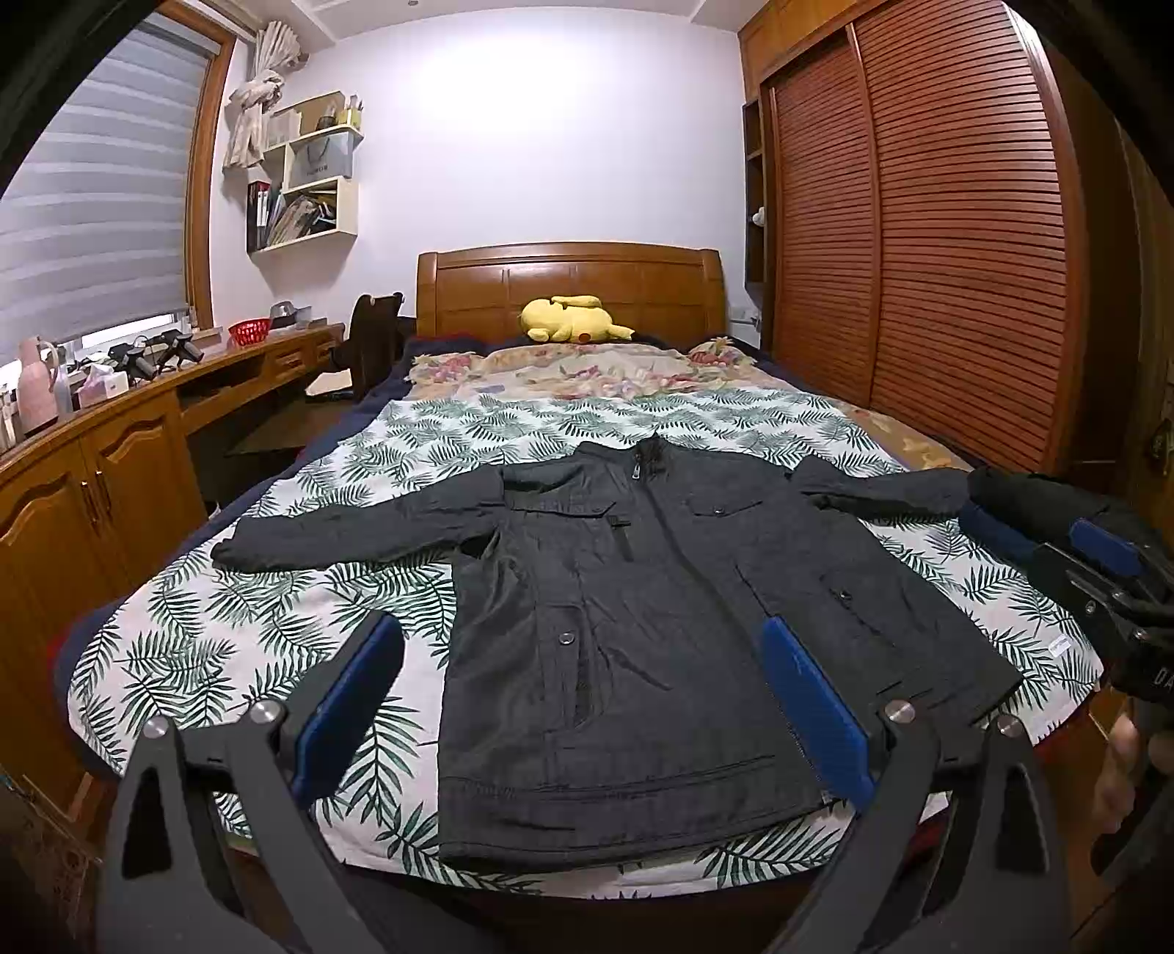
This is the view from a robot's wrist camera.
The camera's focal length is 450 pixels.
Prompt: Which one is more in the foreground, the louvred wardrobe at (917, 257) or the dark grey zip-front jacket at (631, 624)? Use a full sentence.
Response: Between the louvred wardrobe at (917, 257) and the dark grey zip-front jacket at (631, 624), the lens is nearest to the dark grey zip-front jacket.

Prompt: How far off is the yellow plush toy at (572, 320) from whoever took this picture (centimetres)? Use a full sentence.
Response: The range from the camera to the yellow plush toy at (572, 320) is 178.5 centimetres.

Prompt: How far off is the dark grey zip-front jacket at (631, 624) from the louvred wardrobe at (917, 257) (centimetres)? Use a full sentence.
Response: The vector from the louvred wardrobe at (917, 257) to the dark grey zip-front jacket at (631, 624) has a length of 118.7 centimetres.

